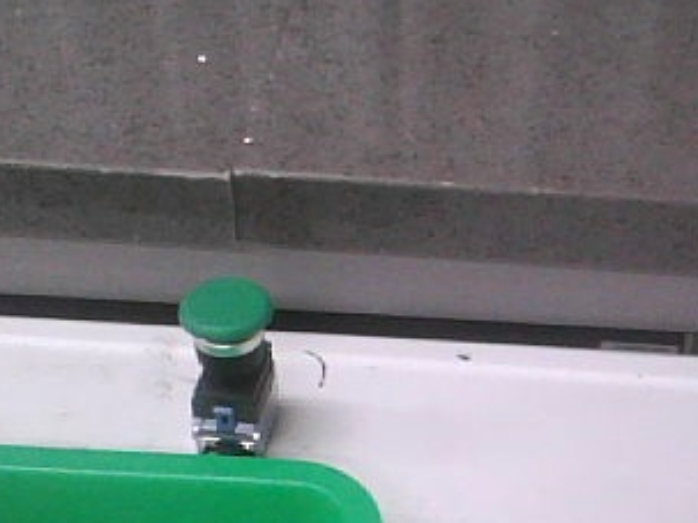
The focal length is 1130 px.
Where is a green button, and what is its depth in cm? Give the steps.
Pixel: (224, 312)
Endpoints: (180, 311), (272, 311)
Apparent span = 272 - 180 = 92 px
Physical span: about 3.7 cm
Distance from the camera = focal length * physical span / apparent span = 1130 * 3.7 / 92 = 45.4 cm
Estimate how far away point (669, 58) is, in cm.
61.1
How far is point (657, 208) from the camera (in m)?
0.505
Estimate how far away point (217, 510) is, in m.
0.452
